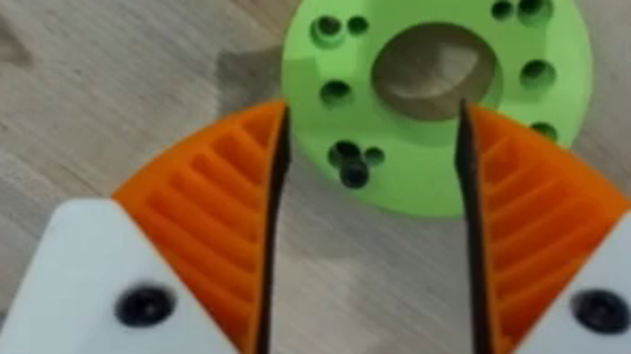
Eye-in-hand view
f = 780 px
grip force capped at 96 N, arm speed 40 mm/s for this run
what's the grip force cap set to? 96 N
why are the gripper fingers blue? They're not blue, they're orange.
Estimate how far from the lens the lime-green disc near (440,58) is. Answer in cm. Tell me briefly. Looks like 23.9 centimeters.
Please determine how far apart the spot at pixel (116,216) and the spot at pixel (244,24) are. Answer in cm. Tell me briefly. ~11.3 centimeters
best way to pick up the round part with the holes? Grip it by the ring wall between the center hole and the outer edge, keeping clear of the small holes.
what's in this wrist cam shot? A gripper with two ribbed orange fingers is open over a wooden surface, with a round green part with a big center hole and several smaller holes just beyond the fingertips.
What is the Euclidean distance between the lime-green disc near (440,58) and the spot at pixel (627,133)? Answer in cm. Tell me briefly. Looks like 6.7 centimeters.
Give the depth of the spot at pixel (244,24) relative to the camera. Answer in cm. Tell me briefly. Roughly 23.9 centimeters from the viewpoint.
